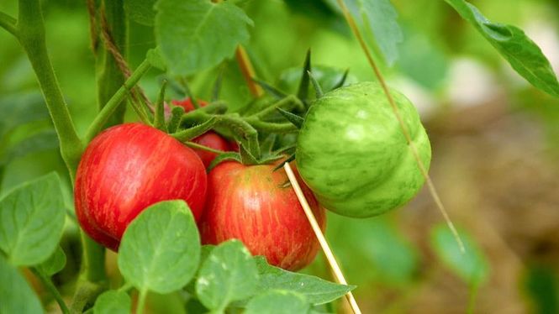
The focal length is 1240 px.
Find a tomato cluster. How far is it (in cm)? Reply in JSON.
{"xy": [259, 193], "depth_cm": 56.6}
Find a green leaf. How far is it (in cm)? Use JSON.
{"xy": [298, 284], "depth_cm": 51.6}
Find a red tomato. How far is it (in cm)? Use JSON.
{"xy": [133, 179], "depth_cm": 53.6}
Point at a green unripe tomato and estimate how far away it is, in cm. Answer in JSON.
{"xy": [361, 151], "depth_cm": 54.0}
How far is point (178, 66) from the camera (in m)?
0.468
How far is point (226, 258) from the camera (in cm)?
48.0
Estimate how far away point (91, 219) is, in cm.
54.5
